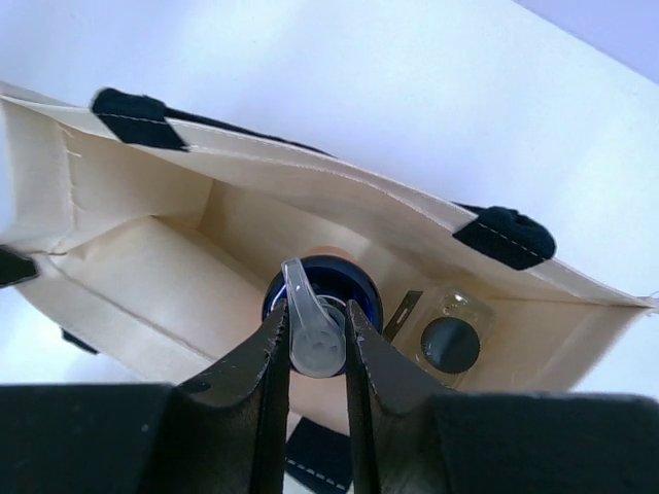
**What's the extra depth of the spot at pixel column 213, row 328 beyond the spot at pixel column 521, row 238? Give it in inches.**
2.5

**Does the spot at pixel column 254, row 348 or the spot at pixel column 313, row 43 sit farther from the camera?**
spot at pixel column 313, row 43

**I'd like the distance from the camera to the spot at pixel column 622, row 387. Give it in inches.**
16.9

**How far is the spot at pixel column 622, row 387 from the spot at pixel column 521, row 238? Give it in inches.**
14.6

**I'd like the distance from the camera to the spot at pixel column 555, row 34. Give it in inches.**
18.3

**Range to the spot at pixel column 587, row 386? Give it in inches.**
16.9

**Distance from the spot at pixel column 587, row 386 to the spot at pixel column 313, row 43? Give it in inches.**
19.2

